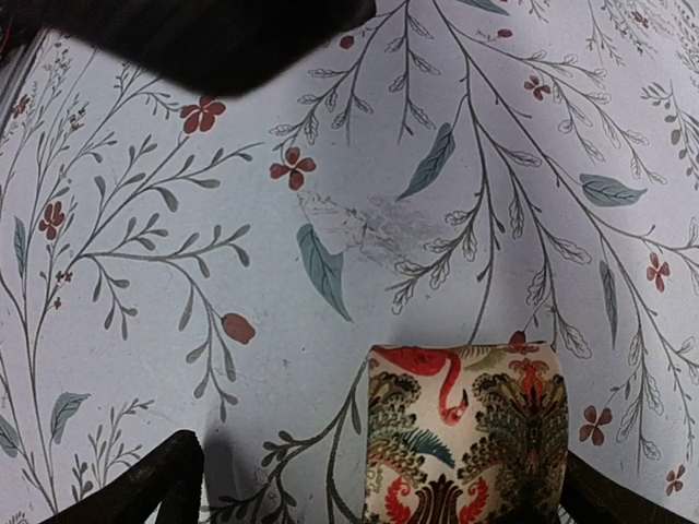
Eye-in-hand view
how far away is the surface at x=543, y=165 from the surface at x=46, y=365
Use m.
0.199 metres
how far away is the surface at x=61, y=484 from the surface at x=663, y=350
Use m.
0.229 metres
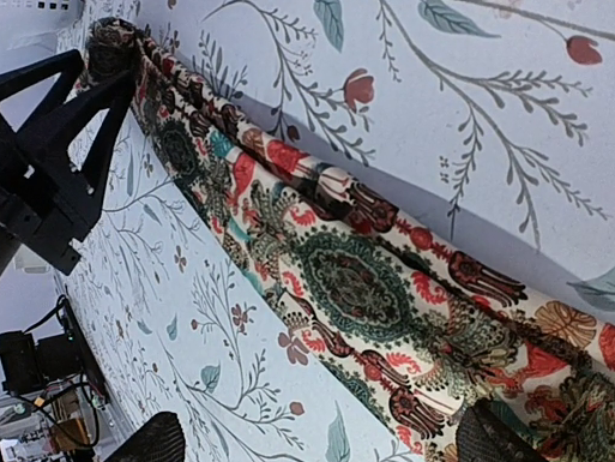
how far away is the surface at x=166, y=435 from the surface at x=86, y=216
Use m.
0.137 metres
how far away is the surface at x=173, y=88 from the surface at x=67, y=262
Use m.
0.099 metres
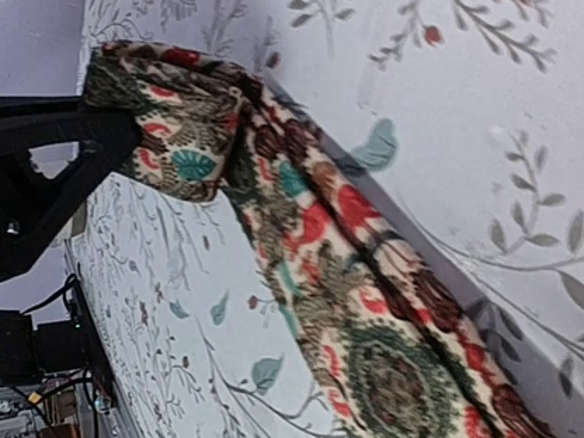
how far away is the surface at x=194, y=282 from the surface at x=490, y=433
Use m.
0.184 metres
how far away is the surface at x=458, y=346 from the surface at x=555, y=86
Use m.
0.061 metres
